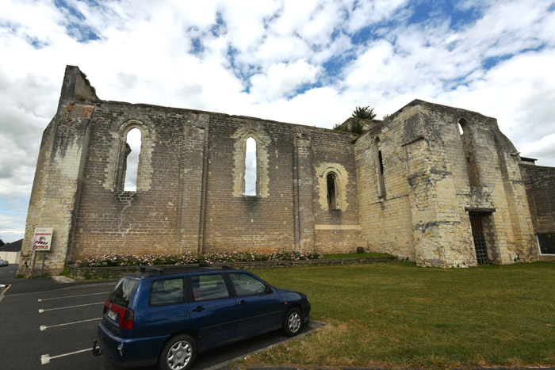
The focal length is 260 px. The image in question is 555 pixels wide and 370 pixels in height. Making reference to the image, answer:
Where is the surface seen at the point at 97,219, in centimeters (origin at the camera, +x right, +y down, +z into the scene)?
(-923, 179, 1338)

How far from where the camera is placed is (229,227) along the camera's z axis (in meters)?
15.1

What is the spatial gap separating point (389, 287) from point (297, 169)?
10.0 metres

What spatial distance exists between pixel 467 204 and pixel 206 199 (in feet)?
45.4

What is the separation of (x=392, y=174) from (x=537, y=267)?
7.59 metres

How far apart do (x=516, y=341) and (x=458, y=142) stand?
1271 cm

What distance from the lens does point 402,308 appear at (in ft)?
18.9

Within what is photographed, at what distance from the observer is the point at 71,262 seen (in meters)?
12.6

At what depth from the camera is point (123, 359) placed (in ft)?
9.88

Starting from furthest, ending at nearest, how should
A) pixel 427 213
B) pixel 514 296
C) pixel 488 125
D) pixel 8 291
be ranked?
pixel 488 125 → pixel 427 213 → pixel 8 291 → pixel 514 296

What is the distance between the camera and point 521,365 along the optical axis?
328 centimetres

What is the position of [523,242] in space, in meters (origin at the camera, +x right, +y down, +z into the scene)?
(13.23, 3.11, 14.05)

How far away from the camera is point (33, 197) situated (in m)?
13.7

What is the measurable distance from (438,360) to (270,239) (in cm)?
1259

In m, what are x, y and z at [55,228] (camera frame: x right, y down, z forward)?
(-10.59, 2.08, 12.49)

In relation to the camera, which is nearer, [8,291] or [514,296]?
[514,296]

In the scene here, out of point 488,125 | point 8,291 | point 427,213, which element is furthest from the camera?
point 488,125

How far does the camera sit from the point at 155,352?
313cm

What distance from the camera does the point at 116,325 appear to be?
10.5 feet

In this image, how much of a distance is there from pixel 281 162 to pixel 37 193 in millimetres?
13413

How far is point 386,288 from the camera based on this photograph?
793 centimetres

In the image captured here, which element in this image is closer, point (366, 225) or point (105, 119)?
point (105, 119)

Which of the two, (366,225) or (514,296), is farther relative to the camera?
(366,225)
